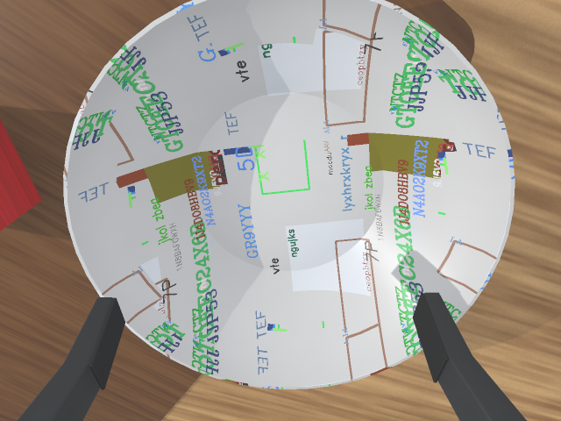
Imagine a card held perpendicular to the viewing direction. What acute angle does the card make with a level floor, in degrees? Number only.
25
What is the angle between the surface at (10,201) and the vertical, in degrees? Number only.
0
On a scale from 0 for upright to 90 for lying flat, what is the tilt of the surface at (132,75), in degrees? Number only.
35
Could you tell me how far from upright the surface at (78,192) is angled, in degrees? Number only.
24
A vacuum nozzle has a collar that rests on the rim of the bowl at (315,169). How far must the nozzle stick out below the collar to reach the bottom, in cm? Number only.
3.7
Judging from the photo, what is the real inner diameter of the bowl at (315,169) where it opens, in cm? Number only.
14.9
